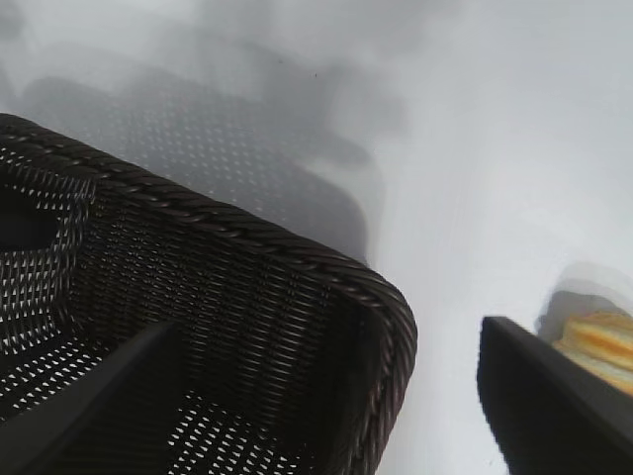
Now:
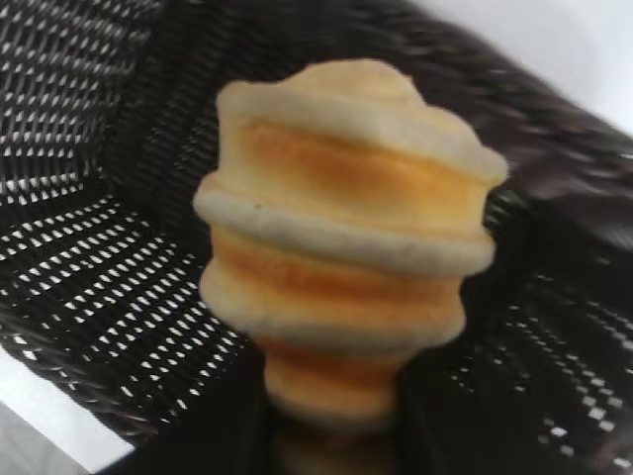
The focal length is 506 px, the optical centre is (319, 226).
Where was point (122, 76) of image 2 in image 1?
[74, 247]
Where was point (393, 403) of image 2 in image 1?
on the gripper
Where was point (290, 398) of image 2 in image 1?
moved
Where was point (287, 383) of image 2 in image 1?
moved
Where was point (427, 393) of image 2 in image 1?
on the gripper
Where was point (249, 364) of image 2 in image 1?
on the gripper
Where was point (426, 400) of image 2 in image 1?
on the gripper
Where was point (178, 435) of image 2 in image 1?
on the gripper
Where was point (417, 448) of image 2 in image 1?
on the gripper
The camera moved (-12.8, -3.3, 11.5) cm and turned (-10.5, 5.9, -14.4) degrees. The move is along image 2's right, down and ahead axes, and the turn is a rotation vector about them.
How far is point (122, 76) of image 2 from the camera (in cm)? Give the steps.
Match in image 1: (74, 247)
Lens distortion: small
With the camera's turn undone = (74, 247) rotated by (10.5, -5.9, 14.4) degrees = (15, 79)
Shift in x = 15 - 122 = -107 px
Pixels from centre = 15 - 319 = -304 px
Depth = (focal length * move right - pixels from centre * move ahead) / shift = (506 * (-12.8) - (-304) * 11.5) / (-107) = (-6476.8 - (-3496)) / (-107) = -2980.8 / (-107) = 27.9 cm
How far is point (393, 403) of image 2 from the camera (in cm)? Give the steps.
Match in image 1: it moves with the camera, so can't triangulate
Estimated depth ~ 8.9 cm
